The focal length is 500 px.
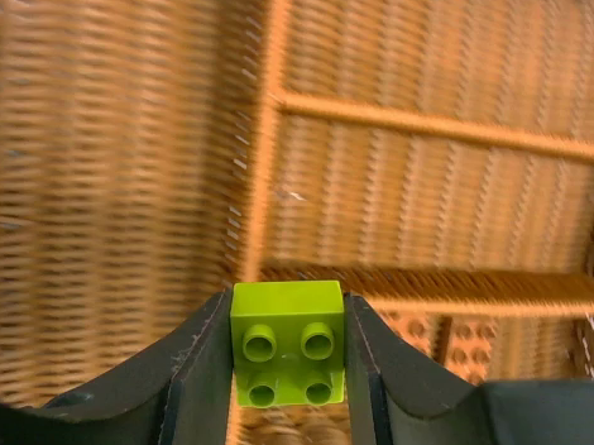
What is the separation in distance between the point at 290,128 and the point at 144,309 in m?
0.117

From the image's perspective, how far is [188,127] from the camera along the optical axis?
0.240 m

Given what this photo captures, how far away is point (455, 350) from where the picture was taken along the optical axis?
0.299 metres

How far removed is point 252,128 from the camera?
206 mm

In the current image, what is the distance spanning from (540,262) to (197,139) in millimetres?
236

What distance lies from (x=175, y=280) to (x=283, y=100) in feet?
0.355

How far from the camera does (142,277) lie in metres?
0.245

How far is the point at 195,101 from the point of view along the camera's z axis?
23.9cm

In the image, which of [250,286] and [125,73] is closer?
[250,286]

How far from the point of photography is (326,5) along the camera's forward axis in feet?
0.821

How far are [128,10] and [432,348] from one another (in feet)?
0.811

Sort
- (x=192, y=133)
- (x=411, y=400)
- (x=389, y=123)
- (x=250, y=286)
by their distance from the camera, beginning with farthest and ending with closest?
1. (x=192, y=133)
2. (x=389, y=123)
3. (x=250, y=286)
4. (x=411, y=400)

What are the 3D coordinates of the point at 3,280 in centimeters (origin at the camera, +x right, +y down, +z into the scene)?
(-13.3, 2.6, 22.6)

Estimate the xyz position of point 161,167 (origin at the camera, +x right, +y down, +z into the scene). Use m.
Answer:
(-0.065, -0.026, 0.239)

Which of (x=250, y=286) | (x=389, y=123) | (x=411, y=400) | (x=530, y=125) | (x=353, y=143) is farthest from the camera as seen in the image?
(x=530, y=125)

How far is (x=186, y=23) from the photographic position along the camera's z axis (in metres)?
0.232

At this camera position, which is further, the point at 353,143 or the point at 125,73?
the point at 353,143

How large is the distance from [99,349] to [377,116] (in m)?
0.174

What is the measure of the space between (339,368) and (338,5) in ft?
0.622

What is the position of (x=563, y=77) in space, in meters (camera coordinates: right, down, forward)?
(0.165, -0.090, 0.304)

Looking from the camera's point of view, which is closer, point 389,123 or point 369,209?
point 389,123

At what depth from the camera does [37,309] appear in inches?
9.16

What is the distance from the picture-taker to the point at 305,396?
135 millimetres
